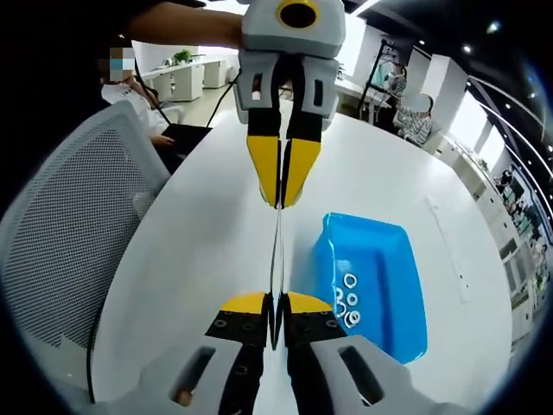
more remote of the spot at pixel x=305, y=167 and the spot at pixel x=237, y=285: the spot at pixel x=237, y=285
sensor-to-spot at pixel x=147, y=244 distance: 7.3 in
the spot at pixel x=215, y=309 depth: 6.3 in
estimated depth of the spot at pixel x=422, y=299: 5.3 in
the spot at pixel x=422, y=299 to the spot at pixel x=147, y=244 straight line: 13.1 in
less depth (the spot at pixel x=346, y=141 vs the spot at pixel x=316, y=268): the spot at pixel x=316, y=268
